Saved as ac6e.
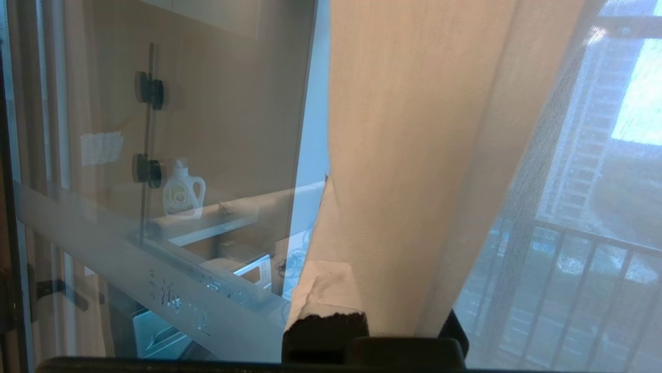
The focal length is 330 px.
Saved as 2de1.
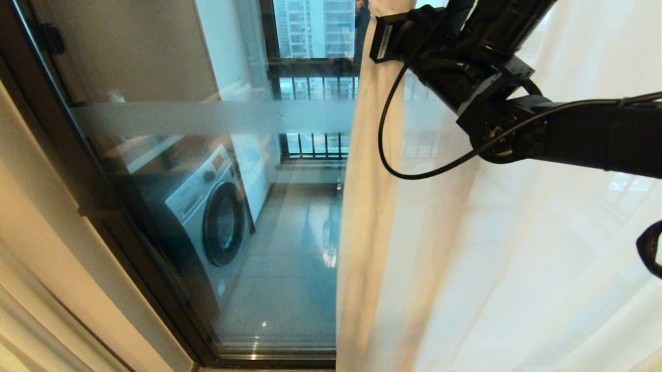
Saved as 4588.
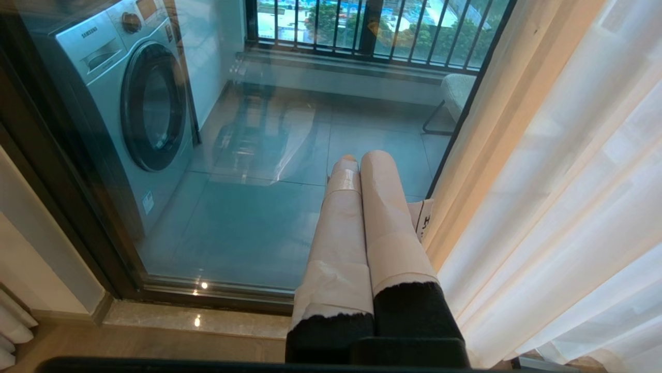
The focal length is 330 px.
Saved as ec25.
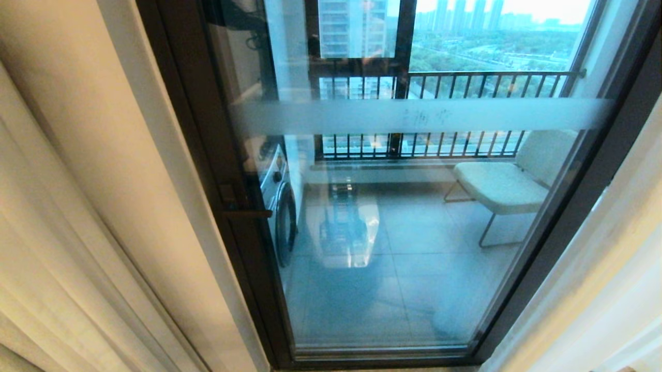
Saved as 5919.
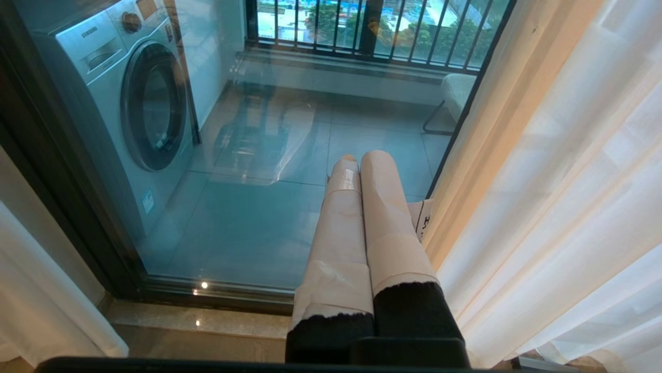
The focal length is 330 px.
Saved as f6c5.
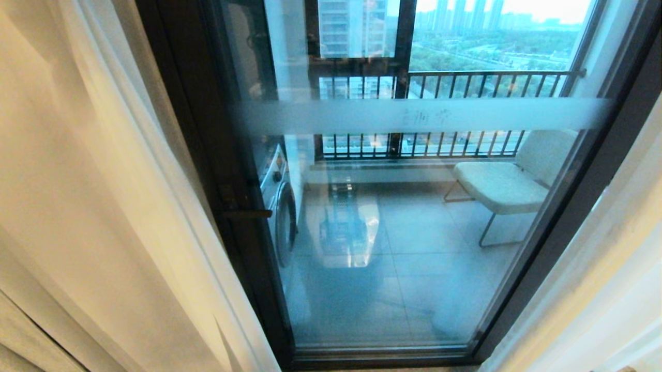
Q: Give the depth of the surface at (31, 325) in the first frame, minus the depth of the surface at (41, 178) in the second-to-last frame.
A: -15.0 centimetres
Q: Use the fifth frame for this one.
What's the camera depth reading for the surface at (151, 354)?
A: roughly 105.1 centimetres
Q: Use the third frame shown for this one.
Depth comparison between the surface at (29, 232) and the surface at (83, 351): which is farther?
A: the surface at (83, 351)
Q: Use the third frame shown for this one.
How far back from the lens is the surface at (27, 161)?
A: roughly 70.9 centimetres
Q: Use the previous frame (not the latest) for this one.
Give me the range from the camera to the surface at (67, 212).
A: roughly 82.4 centimetres
